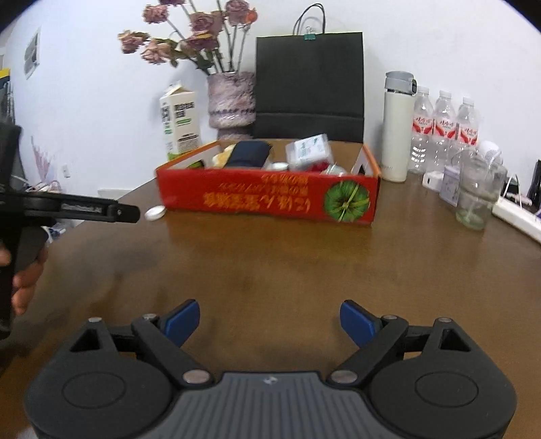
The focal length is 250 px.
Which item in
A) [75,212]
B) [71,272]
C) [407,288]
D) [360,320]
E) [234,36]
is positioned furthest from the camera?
[234,36]

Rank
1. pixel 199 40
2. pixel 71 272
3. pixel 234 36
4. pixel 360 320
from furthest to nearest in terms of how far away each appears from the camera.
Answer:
pixel 234 36, pixel 199 40, pixel 71 272, pixel 360 320

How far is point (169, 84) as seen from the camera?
0.665 metres

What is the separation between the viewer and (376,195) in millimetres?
285

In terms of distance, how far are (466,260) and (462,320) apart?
0.108 meters

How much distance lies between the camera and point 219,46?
1.476 feet

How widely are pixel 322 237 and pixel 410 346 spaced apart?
0.219 metres

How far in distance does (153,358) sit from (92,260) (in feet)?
0.957

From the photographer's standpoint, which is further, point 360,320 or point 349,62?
point 349,62

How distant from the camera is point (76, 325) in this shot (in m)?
0.182

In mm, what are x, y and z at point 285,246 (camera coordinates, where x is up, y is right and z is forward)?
(-3, 16, 284)

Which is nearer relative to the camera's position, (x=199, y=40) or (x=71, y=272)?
(x=71, y=272)

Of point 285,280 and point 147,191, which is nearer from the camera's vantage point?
point 285,280

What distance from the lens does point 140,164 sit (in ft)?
2.924

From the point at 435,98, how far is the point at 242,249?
0.589 meters

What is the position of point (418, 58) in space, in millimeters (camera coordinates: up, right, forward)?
(448, 353, 403)

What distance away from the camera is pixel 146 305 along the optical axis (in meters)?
0.210

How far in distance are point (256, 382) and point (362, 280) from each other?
197 mm

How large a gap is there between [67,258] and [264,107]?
0.502m

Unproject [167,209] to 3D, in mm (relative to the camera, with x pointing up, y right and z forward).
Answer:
(56, -171, 386)

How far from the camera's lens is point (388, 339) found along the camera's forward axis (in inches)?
2.89

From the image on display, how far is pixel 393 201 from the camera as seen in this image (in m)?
0.384

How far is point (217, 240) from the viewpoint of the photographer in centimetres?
29.9
